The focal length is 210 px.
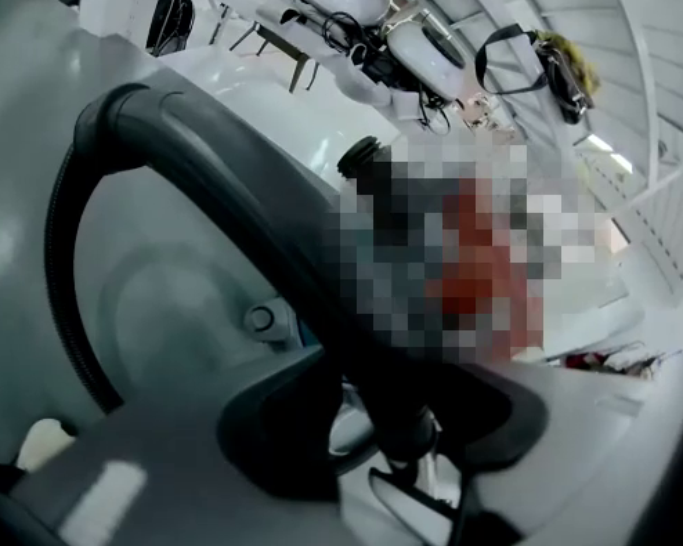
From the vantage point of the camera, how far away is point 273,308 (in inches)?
14.41

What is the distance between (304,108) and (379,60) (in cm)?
84.8

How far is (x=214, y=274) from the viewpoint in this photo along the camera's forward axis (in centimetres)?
41.0

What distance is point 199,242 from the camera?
407mm

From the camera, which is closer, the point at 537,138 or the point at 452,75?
the point at 452,75

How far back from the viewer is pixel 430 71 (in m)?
0.363

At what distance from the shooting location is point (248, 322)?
1.192 ft

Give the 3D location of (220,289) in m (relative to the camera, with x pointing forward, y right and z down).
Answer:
(0.408, -0.245, 0.038)

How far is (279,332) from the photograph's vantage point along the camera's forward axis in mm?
358

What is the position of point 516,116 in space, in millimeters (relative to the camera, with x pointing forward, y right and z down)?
(696, 941, -848)

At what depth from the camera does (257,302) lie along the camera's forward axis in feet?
1.456

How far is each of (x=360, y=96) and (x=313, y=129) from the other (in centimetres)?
71.5

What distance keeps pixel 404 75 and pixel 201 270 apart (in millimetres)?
690

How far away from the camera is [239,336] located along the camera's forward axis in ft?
1.329

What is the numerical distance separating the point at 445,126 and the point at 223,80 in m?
1.034

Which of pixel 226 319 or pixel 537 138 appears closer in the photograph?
pixel 226 319

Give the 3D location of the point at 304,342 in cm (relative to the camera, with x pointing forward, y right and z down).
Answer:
(36.9, -6.6, 12.2)

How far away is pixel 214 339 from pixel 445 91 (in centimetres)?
82.4

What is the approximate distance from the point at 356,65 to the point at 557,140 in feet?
2.221

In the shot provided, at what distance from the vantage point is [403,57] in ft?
1.176
